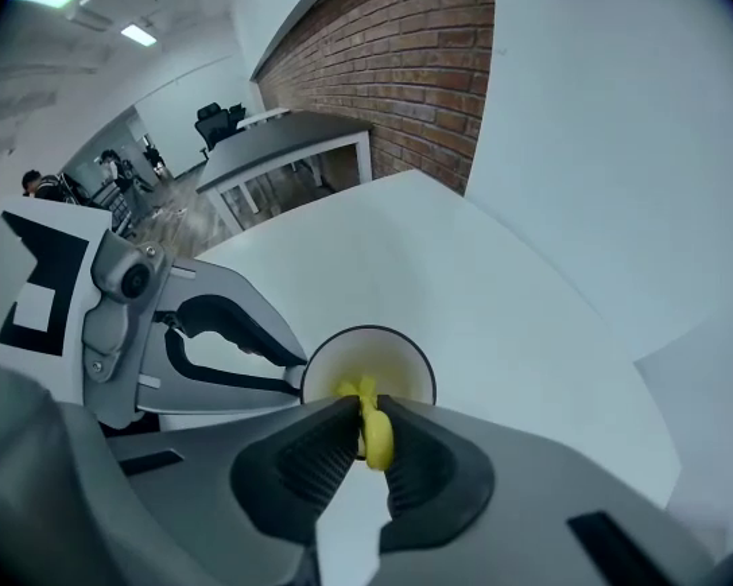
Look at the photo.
For point (360, 132) and point (225, 360), whose distance to the camera is larger? Reply in plain English. Of point (360, 132) and point (225, 360), the more remote from the camera is point (360, 132).
Estimate the camera's range to point (186, 313). Reply in plain English. The camera is separated from point (186, 313) by 10.5 cm.
Point (495, 208) or point (239, 371), which one's closer? Reply in plain English. When point (239, 371) and point (495, 208) are compared by distance to the camera, the closer is point (239, 371).
What distance separates point (361, 171) from the camera? Reply in plain English. Relative to the camera, point (361, 171) sits at a depth of 95.0 cm.
How far does the camera sit from point (251, 338)? Reply in plain English. Point (251, 338) is at a depth of 13.1 cm.
How far are point (360, 132) and point (239, 371) from each other? Reply in plain English. The distance of point (360, 132) from point (239, 371) is about 99.4 cm.
